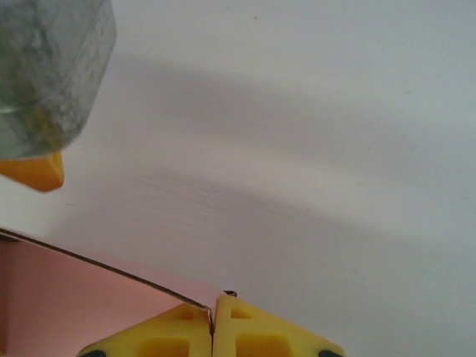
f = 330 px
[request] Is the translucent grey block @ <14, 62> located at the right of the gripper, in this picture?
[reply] no
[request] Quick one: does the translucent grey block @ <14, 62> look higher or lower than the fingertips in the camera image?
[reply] higher
